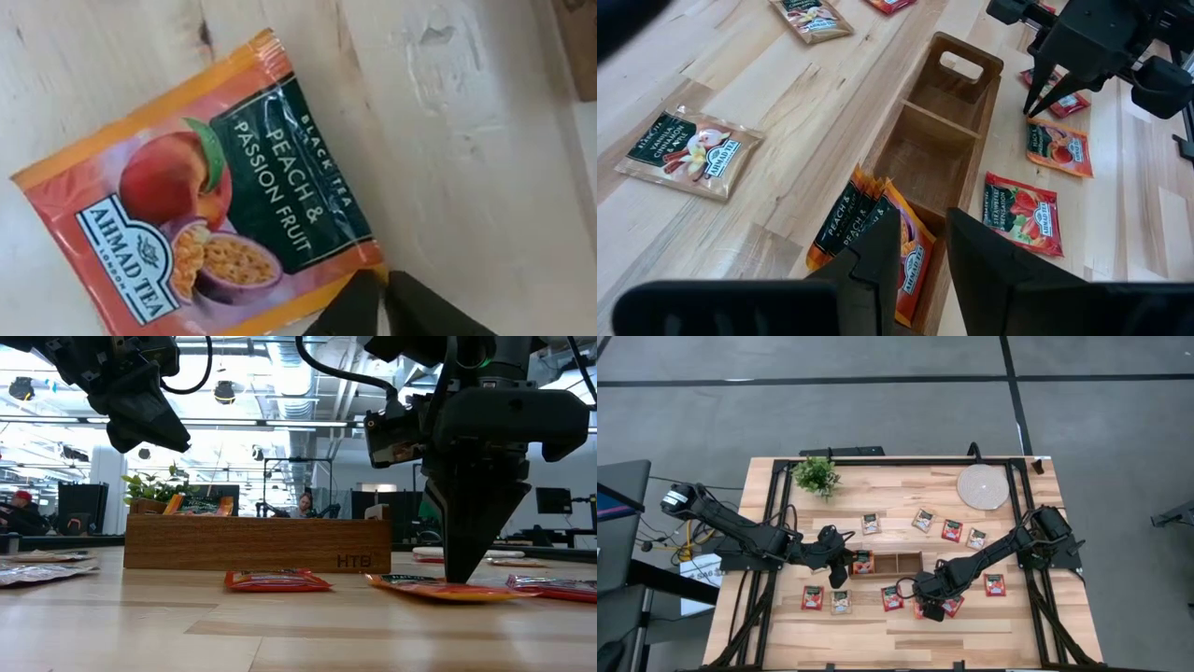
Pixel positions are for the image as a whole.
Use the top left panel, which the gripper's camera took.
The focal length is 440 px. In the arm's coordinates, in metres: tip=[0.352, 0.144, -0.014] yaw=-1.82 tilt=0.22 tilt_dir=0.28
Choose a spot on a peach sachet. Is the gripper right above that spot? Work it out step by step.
Peach sachet: pixel (200, 240)
Where the gripper would land: (383, 284)
Gap right in the image ≈ -0.042 m
Gap up in the image ≈ 0.013 m
Image right, in the arm's axes = (cos(yaw), sin(yaw)) = (cos(-1.82), sin(-1.82)) = (-0.247, -0.969)
Image up, in the arm's axes = (-sin(yaw), cos(yaw)) = (0.969, -0.247)
Move = gap right · image right + gap up · image up = -0.042 · (-0.247, -0.969) + 0.013 · (0.969, -0.247) = (0.023, 0.037) m
New position = tip + move = (0.352, 0.144) + (0.023, 0.037) = (0.375, 0.181) m
Distance to move = √(0.023² + 0.037²) = 0.044 m
Lined up (within 0.02 m)? 0.044 ≥ 0.02, so no
